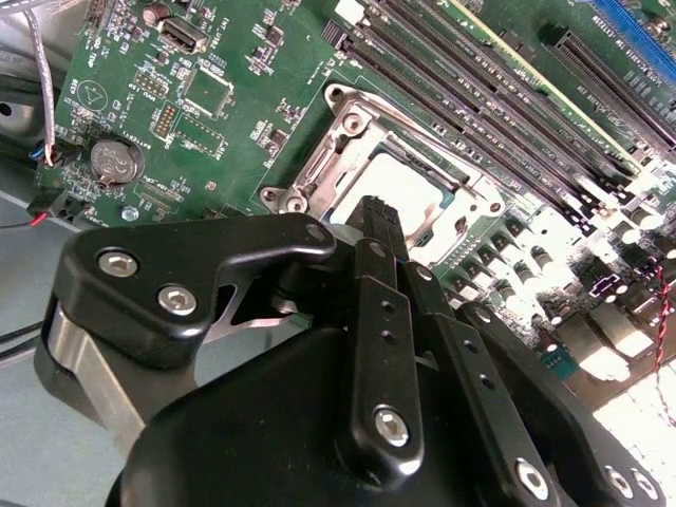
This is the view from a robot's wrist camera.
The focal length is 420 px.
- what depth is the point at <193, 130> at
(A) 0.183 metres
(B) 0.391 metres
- (A) 0.183 metres
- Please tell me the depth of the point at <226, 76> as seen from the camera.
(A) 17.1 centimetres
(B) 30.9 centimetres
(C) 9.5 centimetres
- (A) 17.1 centimetres
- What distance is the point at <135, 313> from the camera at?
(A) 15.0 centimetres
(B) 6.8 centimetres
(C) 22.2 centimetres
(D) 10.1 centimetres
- (B) 6.8 centimetres
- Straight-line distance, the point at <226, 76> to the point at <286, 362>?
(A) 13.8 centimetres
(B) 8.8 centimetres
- (A) 13.8 centimetres
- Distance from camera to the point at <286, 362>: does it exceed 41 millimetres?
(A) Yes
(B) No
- (A) Yes
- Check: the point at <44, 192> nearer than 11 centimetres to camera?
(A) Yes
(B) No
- (B) No
